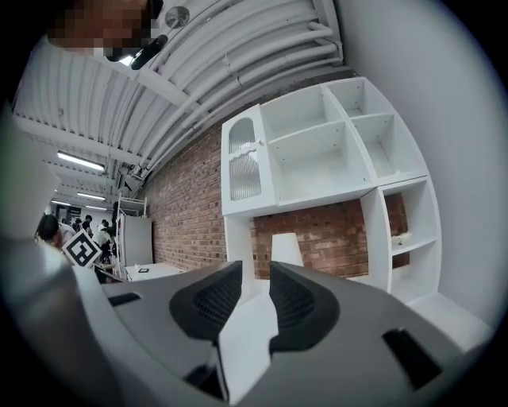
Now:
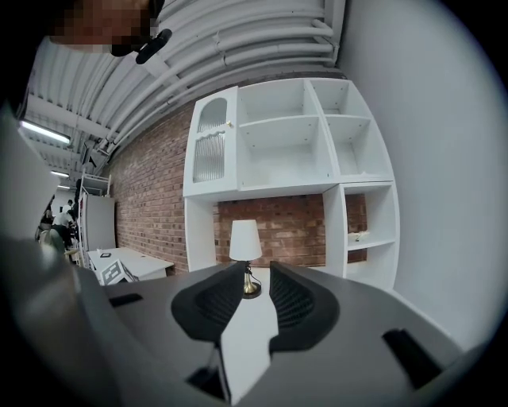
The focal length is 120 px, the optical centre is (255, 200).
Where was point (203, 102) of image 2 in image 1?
[229, 124]
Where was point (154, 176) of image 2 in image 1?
[189, 197]
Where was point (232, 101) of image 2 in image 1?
[257, 119]
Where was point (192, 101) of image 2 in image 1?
[216, 124]
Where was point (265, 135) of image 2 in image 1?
[294, 147]
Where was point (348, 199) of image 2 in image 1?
[387, 201]
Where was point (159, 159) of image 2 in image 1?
[193, 180]
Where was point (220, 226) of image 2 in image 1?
[257, 240]
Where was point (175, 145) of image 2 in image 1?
[207, 166]
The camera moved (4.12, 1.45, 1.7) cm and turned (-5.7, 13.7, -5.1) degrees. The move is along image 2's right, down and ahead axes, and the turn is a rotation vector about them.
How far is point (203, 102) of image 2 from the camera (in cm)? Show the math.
Same point in image 1: (229, 124)
Lens distortion: too large to triangulate
Depth by eye ≈ 61.7 cm
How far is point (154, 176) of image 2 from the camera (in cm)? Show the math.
Same point in image 1: (189, 197)
Lens distortion: too large to triangulate
Depth by eye ≈ 112.6 cm
